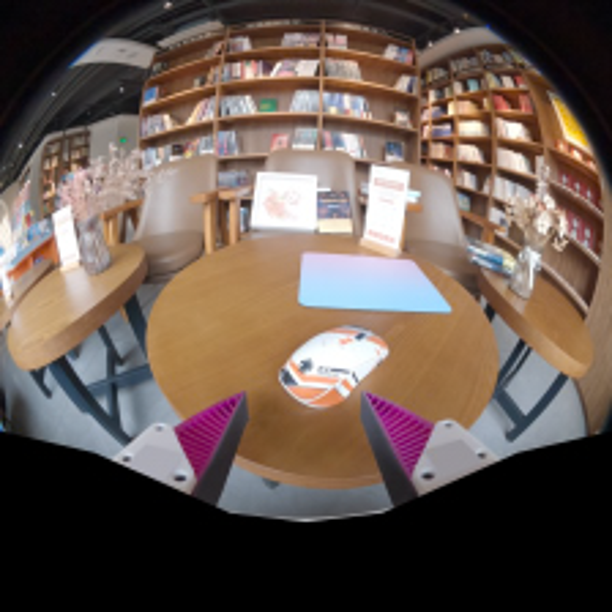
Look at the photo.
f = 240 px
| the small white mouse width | 0.064 meters |
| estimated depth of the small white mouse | 0.226 meters |
